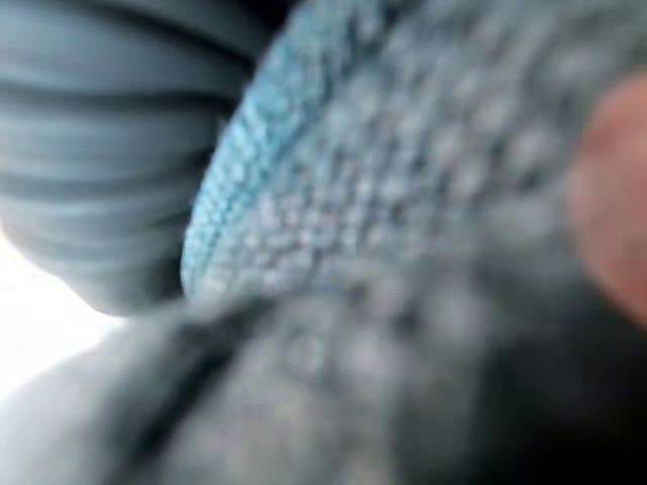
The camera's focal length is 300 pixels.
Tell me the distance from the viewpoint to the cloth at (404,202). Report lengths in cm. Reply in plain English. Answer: Looks like 9.4cm.
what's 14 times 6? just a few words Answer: It's 84
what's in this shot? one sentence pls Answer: A blurry close-up of grey textured fabric with a teal woven edge, next to a ribbed grey-blue object, with a bright patch at left and something reddish at right.
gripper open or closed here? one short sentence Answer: I can't tell from this view.
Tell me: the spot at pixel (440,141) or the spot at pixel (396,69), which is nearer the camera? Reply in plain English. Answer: Should be the spot at pixel (396,69).
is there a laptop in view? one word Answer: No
